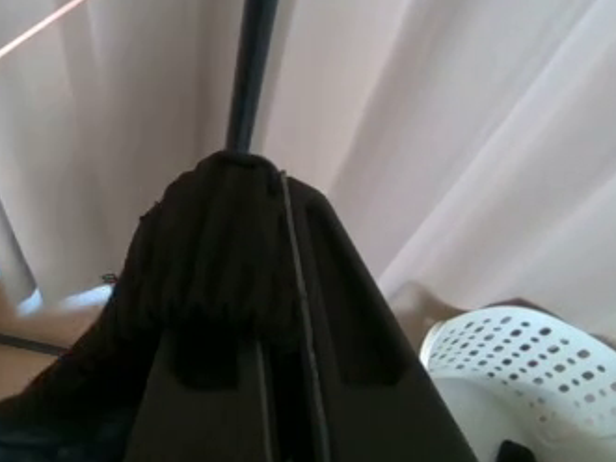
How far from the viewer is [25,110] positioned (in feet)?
2.47

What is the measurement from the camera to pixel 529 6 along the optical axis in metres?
0.55

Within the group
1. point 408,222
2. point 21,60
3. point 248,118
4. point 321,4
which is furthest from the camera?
point 408,222

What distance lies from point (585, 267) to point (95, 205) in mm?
754

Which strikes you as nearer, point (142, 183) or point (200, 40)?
point (200, 40)

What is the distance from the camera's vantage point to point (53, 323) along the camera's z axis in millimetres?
1235

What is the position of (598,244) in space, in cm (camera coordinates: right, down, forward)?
(38.3, 1.8, 87.1)

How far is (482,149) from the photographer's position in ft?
2.29

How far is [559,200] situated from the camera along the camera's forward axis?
78.6 centimetres

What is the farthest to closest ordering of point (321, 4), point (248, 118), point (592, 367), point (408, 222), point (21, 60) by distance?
point (592, 367)
point (408, 222)
point (21, 60)
point (321, 4)
point (248, 118)

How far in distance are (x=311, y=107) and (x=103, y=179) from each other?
0.32m

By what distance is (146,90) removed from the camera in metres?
0.71

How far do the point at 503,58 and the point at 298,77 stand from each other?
198 mm

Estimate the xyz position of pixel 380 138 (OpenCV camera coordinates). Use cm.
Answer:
(8.9, -11.6, 78.3)

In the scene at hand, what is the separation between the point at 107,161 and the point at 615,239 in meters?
0.67

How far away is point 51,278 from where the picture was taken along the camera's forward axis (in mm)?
1136

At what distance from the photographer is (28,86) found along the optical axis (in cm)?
72.6

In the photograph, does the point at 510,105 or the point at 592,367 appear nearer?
the point at 510,105

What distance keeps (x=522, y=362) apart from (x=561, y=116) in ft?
2.16

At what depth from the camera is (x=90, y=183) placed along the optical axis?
933 millimetres

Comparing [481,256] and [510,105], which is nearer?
[510,105]

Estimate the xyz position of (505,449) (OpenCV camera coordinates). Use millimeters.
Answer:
(389, 438, 1284)

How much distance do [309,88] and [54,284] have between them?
2.445 feet
